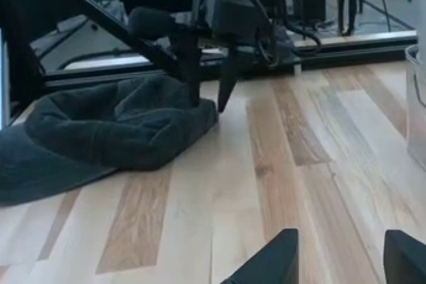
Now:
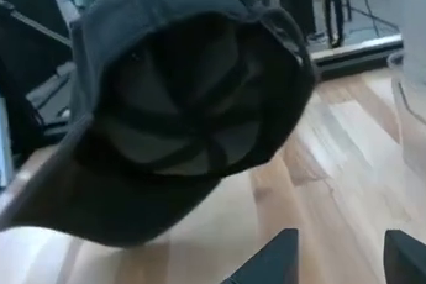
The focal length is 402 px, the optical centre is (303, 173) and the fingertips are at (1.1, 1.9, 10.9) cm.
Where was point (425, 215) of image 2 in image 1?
[425, 209]
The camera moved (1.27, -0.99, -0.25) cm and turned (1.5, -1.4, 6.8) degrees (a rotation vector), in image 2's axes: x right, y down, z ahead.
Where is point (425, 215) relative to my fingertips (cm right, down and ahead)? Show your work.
In image 1: (425, 209)
Lens distortion: small
Corrected for the turn = (425, 209) rotated by (-1.5, 1.4, -6.8) degrees = (440, 204)
Parallax in x = 440 - 425 = 15 px
Pixels from centre = 440 - 303 = 137 px
Depth = (focal length * move right - pixels from centre * move ahead) / parallax = (402 * 1.27 - 137 * (-0.25)) / 15 = (510.54 - (-34.25)) / 15 = 544.79 / 15 = 36.3 cm
Right of the camera = (x - centre x) * depth / focal length = (425 - 303) * 36.3 / 402 = 11.0 cm
Down from the camera = (y - centre y) * depth / focal length = (215 - 173) * 36.3 / 402 = 3.8 cm
From the fingertips = (right, down, depth) - fingertips = (11.0, 3.8, 36.3) - (1.1, 1.9, 10.9) = (9.9, 1.9, 25.4) cm
Between the fingers? no
